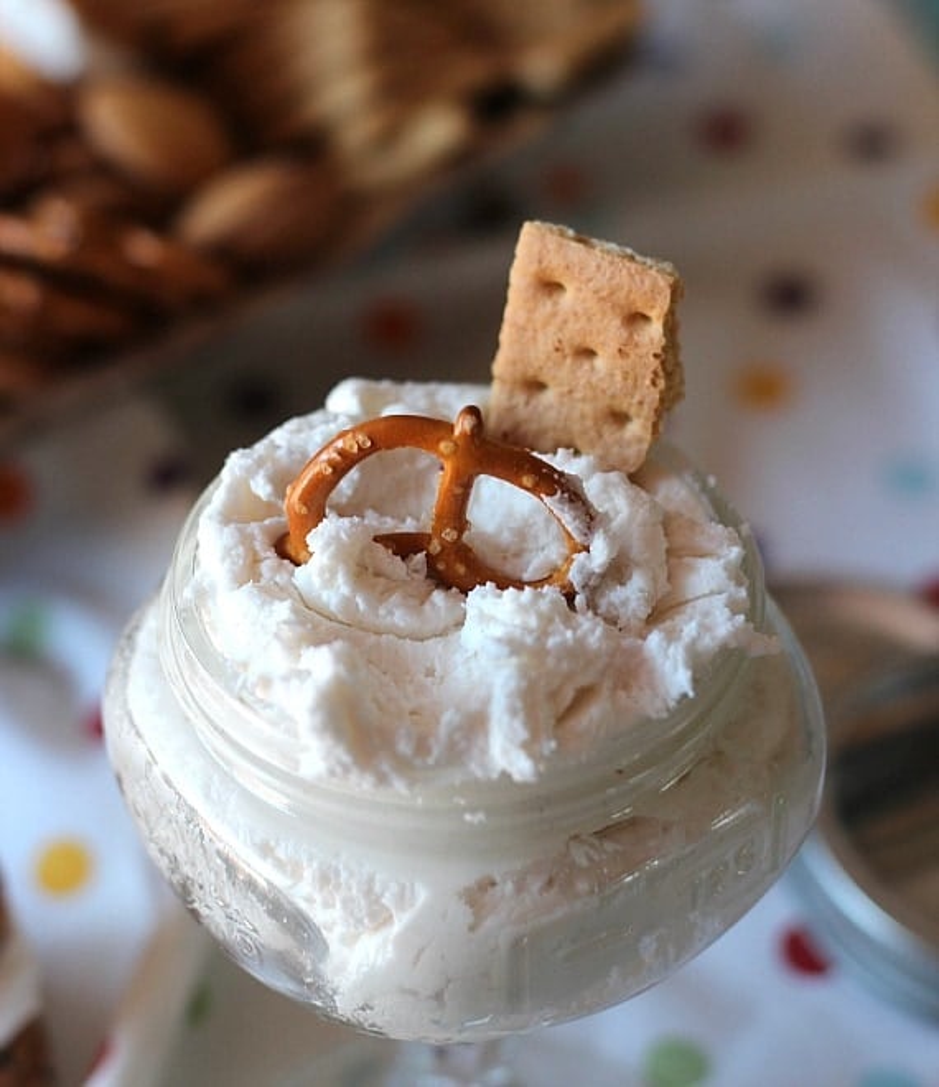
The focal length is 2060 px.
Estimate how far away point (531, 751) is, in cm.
24.7
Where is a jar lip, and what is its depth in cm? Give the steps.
Position in the image: (452, 793)
Edges: (190, 713), (728, 689)
Size in pixels = sqrt((728 - 190)^2 + (713 - 689)^2) = 539 px
True size ≈ 6.8 cm
Depth = focal length * true size / size in pixels = 2060 * 6.8 / 539 = 26.0 cm
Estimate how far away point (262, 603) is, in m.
0.26
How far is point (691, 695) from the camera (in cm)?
25.5
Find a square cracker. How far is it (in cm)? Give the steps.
Position in the image: (587, 348)
Edges: (580, 236), (590, 453)
Size in pixels = sqrt((590 - 580)^2 + (453 - 236)^2) = 217 px
True size ≈ 2.9 cm
Depth = focal length * true size / size in pixels = 2060 * 2.9 / 217 = 27.5 cm
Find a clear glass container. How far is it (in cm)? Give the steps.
Position in the image: (467, 849)
Edges: (140, 829), (798, 844)
Size in pixels = sqrt((798 - 140)^2 + (844 - 829)^2) = 658 px
True size ≈ 8.4 cm
Depth = focal length * true size / size in pixels = 2060 * 8.4 / 658 = 26.3 cm
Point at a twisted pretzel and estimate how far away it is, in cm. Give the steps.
Position in the image: (452, 494)
Edges: (297, 478), (590, 514)
Size in pixels = sqrt((590 - 297)^2 + (514 - 478)^2) = 295 px
True size ≈ 3.8 cm
Depth = focal length * true size / size in pixels = 2060 * 3.8 / 295 = 26.5 cm
